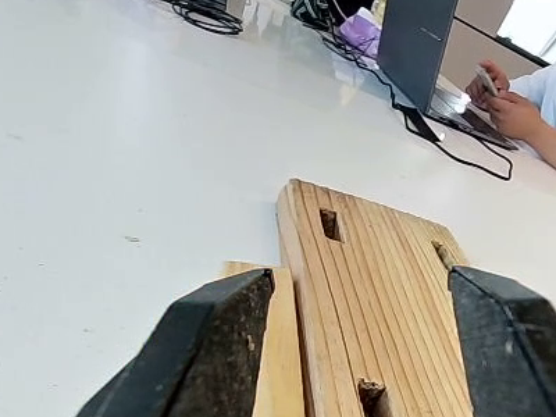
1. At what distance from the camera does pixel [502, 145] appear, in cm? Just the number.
80.5
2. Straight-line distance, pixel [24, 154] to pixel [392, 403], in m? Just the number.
0.227
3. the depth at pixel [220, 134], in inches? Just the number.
14.3
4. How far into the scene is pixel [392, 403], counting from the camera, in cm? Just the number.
15.3
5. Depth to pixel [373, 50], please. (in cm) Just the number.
106.5
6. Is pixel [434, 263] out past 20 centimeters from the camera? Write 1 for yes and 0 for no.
1
